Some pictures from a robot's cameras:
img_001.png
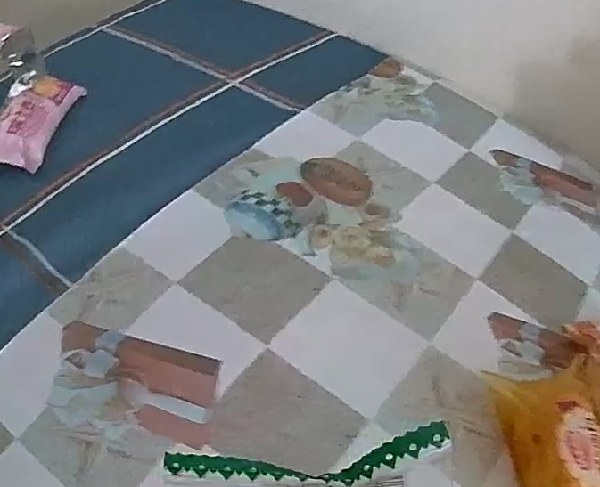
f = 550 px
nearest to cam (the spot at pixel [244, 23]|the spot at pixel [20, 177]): the spot at pixel [20, 177]
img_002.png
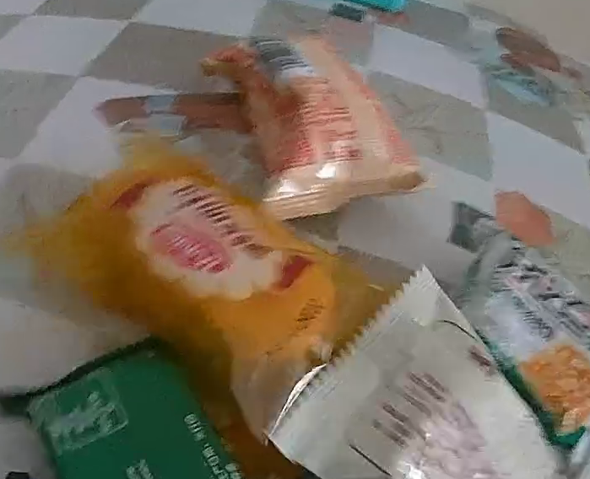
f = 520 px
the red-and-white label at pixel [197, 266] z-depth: 0.120 metres
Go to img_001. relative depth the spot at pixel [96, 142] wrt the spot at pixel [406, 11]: -0.091 metres
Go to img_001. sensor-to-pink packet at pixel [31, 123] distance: 0.357 metres
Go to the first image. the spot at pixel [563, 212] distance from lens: 0.386 metres
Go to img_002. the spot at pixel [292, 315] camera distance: 0.122 metres
